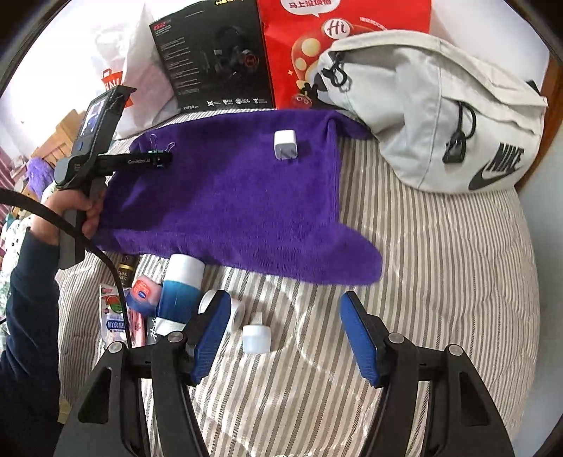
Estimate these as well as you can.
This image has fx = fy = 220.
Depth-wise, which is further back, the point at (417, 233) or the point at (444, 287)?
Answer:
The point at (417, 233).
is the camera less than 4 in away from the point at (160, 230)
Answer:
No.
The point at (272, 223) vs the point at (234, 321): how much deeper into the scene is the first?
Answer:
1.7 in.
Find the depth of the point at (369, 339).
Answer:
3.0 in.
